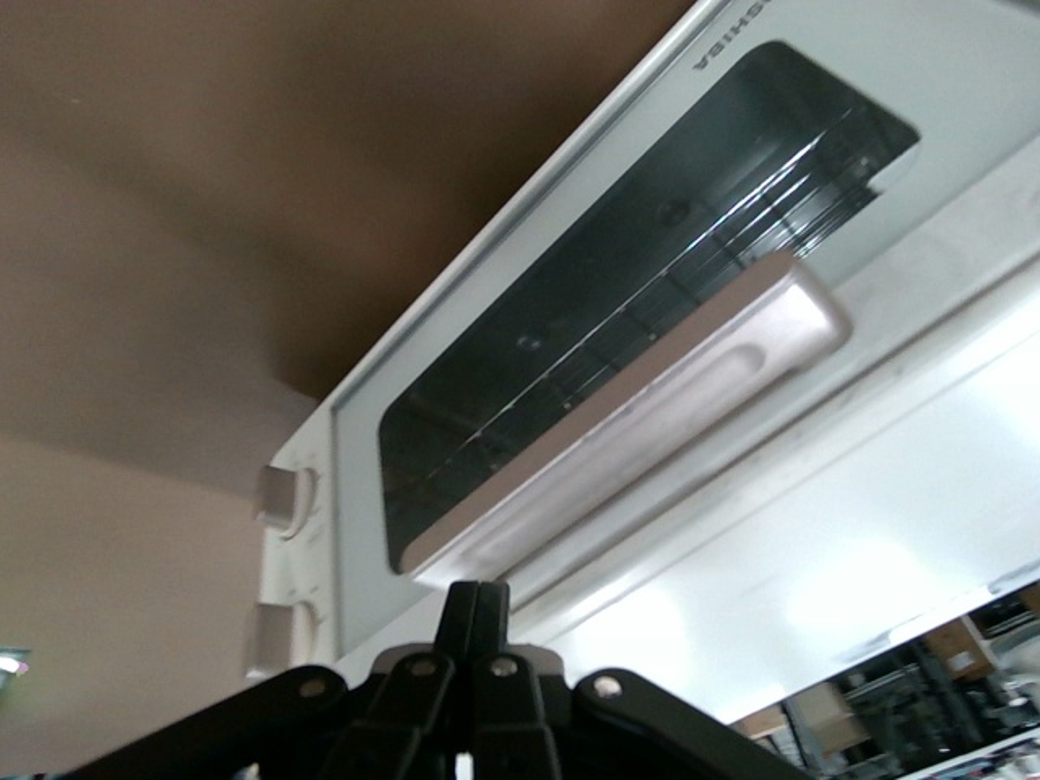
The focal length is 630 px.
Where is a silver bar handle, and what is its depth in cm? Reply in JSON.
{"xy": [650, 415], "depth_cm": 15.0}
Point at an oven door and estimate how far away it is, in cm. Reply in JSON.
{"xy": [408, 366], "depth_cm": 29.7}
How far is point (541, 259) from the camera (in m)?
0.257
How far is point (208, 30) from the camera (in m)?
0.230
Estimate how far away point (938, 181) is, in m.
0.146
